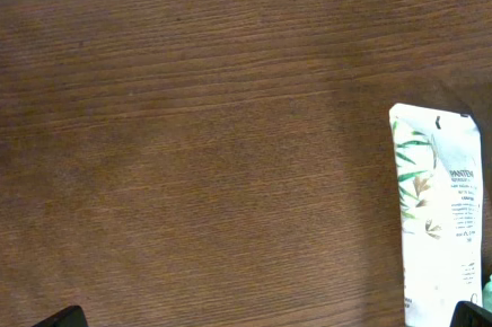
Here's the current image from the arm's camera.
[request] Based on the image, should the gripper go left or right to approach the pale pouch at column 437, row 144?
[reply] right
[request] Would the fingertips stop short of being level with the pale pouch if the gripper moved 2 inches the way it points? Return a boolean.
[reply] true
